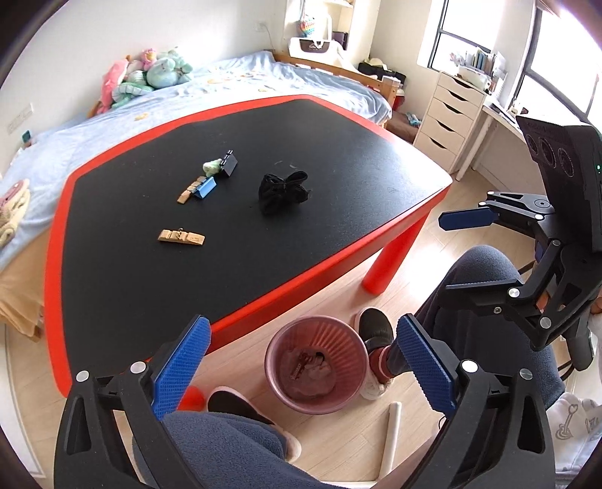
Check which of the spot at pixel [172, 321] and the pink bin at [317, 367] is farther from the camera. Answer in a sentence.

Seen from the camera, of the spot at pixel [172, 321] and the pink bin at [317, 367] the further one is the pink bin at [317, 367].

Is the desk at [112, 271] in excess of 13 centimeters from the lens? Return a boolean.

True

How far off is the spot at pixel [297, 354] from whoever took this picture? Give it in cm. Answer in a sentence.

Along the camera's viewing axis, the spot at pixel [297, 354] is 58 centimeters out.

Checking: how far is the desk at [112, 271] from the pink bin at [317, 367]? Give it in cm. Answer in a sentence.

Between the desk at [112, 271] and the pink bin at [317, 367], the distance is 53 centimeters.

Along the viewing direction, how far away is the spot at pixel [320, 185]? Give it in cm. Answer in a sentence.

The z-distance from the camera to the spot at pixel [320, 185] is 31 centimeters.

What's the distance to the spot at pixel [143, 103] from the camera position? Give it in cm. Tell me briefly.

The depth of the spot at pixel [143, 103] is 73 centimeters.

How much distance separates the camera from the spot at pixel [339, 272]? Give it in cm. Answer in a sentence.

Measured from the camera, the spot at pixel [339, 272] is 26 centimeters away.

Can you tell how far the spot at pixel [220, 72] is from the camera? Give it in cm. Answer in a sentence.

From the lens, the spot at pixel [220, 72] is about 103 centimeters away.

